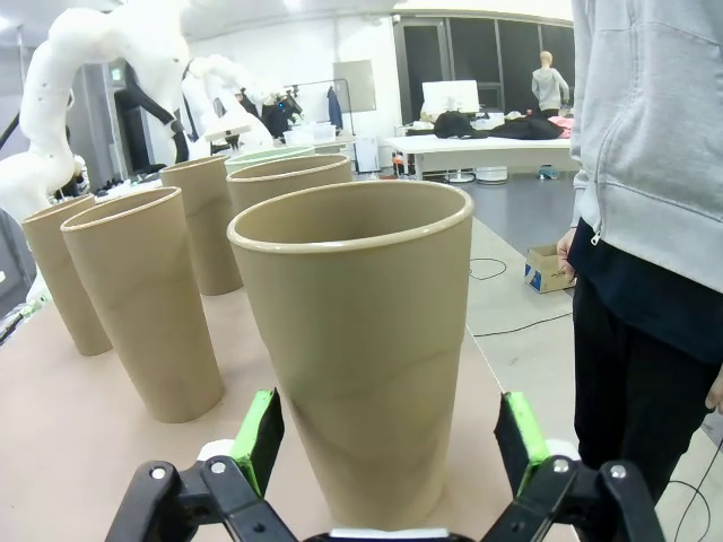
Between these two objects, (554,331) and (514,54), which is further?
(514,54)

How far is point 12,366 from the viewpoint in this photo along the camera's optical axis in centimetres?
36.4

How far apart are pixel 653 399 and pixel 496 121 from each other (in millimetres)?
1786

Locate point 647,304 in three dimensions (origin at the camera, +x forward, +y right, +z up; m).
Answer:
(0.402, 0.342, -0.021)

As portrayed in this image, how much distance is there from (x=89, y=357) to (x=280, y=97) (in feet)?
6.99

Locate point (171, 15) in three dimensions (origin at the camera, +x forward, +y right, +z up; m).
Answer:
(0.611, -0.375, 0.535)

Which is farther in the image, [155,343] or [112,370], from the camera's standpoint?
[112,370]

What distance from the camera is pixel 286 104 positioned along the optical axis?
2.18 m

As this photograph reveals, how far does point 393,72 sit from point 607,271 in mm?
6240

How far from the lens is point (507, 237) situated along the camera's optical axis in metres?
3.28

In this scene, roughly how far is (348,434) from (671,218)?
0.41 m

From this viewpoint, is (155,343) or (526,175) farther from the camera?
(526,175)

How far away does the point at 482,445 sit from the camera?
230mm

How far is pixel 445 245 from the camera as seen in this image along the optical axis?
117mm

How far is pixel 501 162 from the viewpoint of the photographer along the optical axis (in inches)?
66.54

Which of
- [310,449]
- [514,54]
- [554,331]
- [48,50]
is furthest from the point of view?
[514,54]

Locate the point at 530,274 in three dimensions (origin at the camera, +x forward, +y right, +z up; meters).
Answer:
(2.341, 1.033, 0.072)

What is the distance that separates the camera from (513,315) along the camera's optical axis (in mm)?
2090

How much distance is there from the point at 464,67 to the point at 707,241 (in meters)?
6.64

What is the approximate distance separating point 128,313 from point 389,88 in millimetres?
6439

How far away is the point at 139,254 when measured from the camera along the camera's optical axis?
0.21 m

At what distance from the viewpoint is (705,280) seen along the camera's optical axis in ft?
1.04

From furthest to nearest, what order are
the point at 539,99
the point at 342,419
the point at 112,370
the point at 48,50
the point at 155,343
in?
the point at 539,99
the point at 48,50
the point at 112,370
the point at 155,343
the point at 342,419
